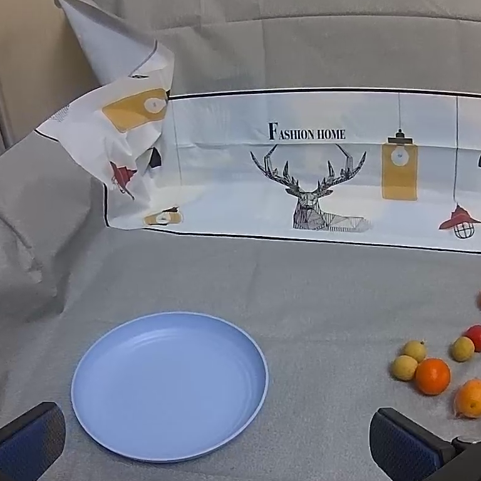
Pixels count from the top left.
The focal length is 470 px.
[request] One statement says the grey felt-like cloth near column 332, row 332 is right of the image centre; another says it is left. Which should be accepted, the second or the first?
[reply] the first
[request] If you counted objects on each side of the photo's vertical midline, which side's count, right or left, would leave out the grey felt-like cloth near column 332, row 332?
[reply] left
